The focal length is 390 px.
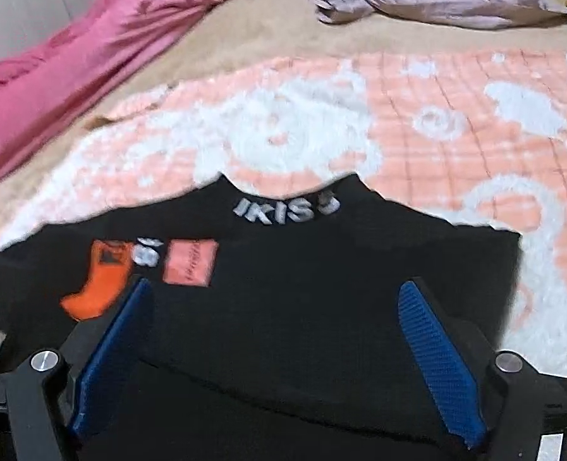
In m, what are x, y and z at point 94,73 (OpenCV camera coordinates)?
(-0.436, -0.348, 0.759)

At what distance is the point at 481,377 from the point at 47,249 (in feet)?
1.415

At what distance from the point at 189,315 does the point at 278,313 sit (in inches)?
2.77

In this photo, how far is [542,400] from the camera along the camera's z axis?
2.36 inches

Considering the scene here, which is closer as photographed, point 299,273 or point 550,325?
point 550,325

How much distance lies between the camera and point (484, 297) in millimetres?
238

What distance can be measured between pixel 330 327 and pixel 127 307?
0.594ft

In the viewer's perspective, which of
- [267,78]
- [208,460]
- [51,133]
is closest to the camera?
[208,460]

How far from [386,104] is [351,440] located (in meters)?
0.393

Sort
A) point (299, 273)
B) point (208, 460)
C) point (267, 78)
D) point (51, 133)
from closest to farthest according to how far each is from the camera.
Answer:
point (208, 460) < point (299, 273) < point (267, 78) < point (51, 133)

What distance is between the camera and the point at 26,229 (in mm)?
450

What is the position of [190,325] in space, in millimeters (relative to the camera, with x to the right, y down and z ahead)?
(-70, 73, 283)

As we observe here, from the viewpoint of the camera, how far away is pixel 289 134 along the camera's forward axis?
0.463 meters

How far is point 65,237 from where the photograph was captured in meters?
0.382

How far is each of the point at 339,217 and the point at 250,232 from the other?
7.9 cm

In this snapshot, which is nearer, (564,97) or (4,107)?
(564,97)

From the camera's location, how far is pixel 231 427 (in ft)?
0.728

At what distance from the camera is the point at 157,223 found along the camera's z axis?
36.5 cm

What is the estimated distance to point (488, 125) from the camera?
38.6 centimetres

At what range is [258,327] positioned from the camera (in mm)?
270

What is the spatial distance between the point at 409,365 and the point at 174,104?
567mm

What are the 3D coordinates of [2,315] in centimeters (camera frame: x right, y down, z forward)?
(-28.9, 9.9, 32.0)

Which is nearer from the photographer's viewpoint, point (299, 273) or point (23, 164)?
point (299, 273)
